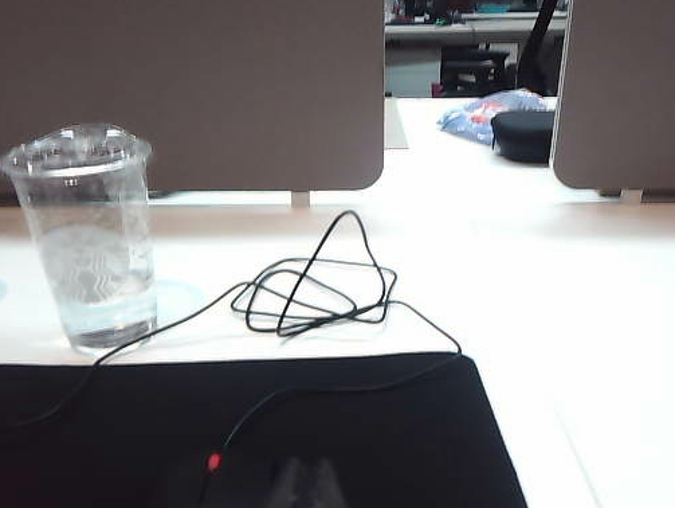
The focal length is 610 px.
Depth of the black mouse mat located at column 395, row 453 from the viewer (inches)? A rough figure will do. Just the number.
14

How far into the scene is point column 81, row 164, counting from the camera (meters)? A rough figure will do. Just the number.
0.41

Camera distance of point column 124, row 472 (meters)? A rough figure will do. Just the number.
0.34

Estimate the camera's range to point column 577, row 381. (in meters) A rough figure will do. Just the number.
0.42

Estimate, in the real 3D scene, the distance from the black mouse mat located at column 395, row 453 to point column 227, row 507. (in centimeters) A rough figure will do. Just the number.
11

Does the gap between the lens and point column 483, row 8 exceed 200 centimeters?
Yes

